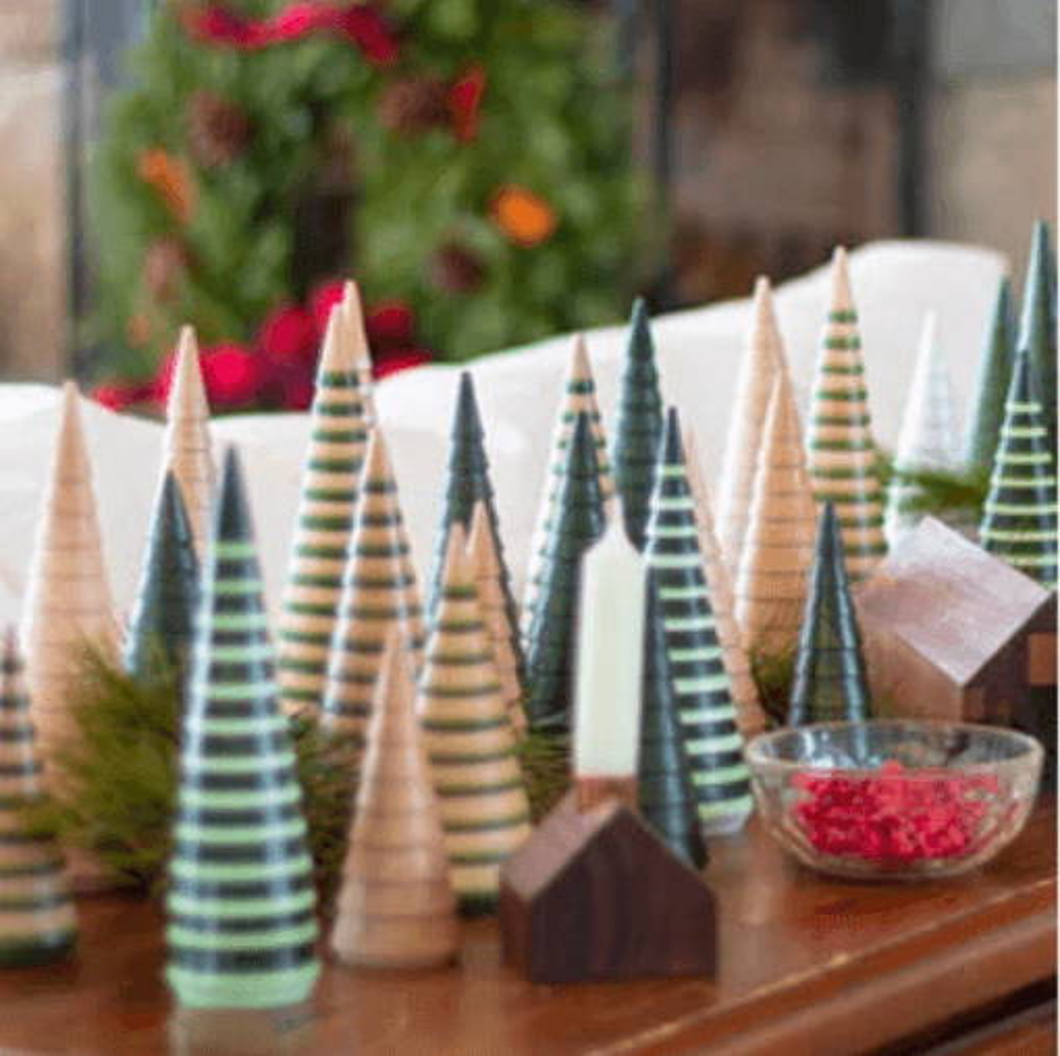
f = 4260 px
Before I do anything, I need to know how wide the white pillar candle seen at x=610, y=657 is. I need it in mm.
Close to 18 mm.
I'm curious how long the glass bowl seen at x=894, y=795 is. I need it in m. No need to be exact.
It measures roughly 0.09 m.
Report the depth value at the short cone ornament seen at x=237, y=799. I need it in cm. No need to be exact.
Roughly 118 cm from the viewpoint.
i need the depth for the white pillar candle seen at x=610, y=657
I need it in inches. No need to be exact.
It's about 47 in away.
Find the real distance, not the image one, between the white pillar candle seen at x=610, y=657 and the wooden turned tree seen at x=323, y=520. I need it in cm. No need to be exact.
Approximately 19 cm.
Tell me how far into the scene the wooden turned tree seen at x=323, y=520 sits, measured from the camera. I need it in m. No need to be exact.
Estimated at 1.37 m.
